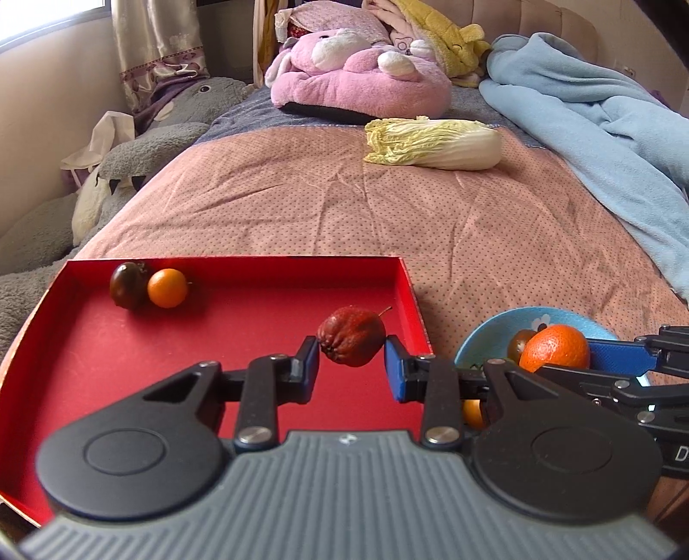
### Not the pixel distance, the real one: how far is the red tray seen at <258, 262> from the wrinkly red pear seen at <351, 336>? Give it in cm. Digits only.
14.0

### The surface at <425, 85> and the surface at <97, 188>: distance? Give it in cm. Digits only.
83.6

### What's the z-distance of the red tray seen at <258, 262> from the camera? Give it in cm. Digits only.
25.8

